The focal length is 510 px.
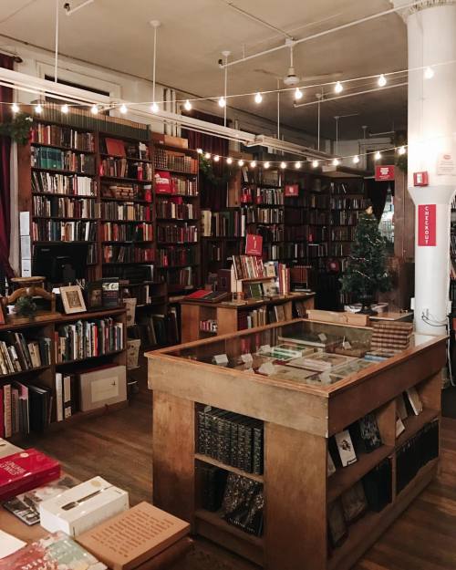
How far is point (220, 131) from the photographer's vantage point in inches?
262

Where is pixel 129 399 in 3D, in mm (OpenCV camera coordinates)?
(-1023, 1179, 5301)

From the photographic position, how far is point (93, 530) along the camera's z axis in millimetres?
1670

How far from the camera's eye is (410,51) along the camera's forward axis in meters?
5.19

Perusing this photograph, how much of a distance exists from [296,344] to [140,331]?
443cm

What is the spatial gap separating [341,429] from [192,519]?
103cm

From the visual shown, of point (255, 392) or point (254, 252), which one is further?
point (254, 252)

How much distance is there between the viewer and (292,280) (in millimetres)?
9969

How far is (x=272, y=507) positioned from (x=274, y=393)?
1.81ft

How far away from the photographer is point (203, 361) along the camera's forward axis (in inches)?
112

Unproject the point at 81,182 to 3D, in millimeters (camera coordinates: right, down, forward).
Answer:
(-1906, -1330, 6676)

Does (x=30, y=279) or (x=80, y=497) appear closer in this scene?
(x=80, y=497)

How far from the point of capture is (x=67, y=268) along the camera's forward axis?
5137 millimetres

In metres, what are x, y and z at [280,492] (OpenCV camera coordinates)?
(0.25, 0.98, 2.41)

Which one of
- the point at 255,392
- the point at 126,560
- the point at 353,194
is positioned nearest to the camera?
the point at 126,560

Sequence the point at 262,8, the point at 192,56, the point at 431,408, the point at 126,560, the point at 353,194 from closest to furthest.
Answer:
the point at 126,560 < the point at 431,408 < the point at 262,8 < the point at 192,56 < the point at 353,194

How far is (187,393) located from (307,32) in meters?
5.20

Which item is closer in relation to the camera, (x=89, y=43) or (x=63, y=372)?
(x=63, y=372)

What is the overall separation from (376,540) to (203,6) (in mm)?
5311

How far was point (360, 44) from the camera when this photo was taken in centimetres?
658

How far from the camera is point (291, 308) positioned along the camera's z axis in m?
6.82

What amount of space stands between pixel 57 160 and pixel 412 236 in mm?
4726

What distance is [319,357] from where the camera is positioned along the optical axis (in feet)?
10.4
